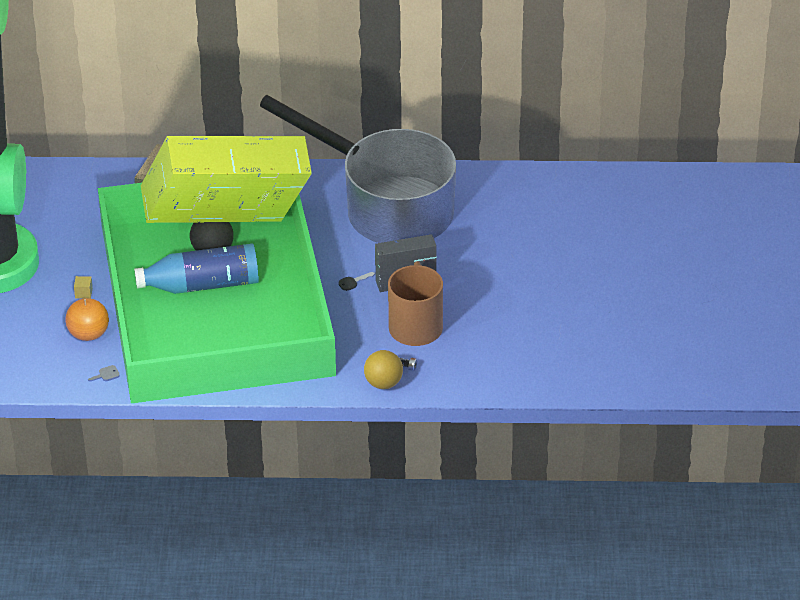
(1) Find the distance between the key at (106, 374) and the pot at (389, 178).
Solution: Close to 0.60 metres.
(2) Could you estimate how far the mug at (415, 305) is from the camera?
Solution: Approximately 4.12 metres.
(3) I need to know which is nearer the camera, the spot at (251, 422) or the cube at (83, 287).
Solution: I'd say the cube at (83, 287).
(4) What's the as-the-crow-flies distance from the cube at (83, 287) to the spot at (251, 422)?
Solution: Around 1.00 metres, point to point.
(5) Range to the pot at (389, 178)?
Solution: That's 4.45 metres.
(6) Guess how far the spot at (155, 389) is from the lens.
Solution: Close to 4.08 metres.
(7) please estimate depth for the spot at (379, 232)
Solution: Around 4.33 metres.
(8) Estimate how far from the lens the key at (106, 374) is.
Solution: Looks like 4.13 metres.
